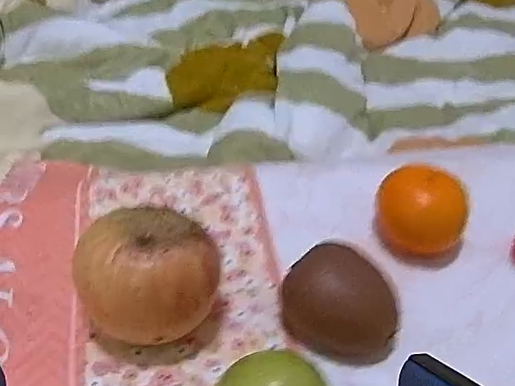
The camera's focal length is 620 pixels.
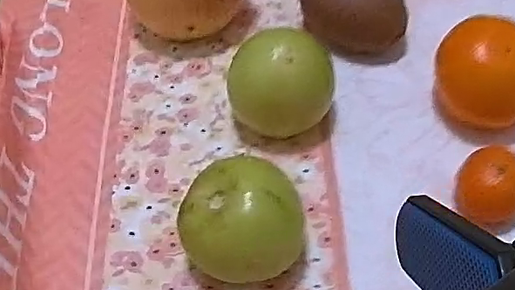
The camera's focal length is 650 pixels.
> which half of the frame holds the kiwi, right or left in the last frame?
right
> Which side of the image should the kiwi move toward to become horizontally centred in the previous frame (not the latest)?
left
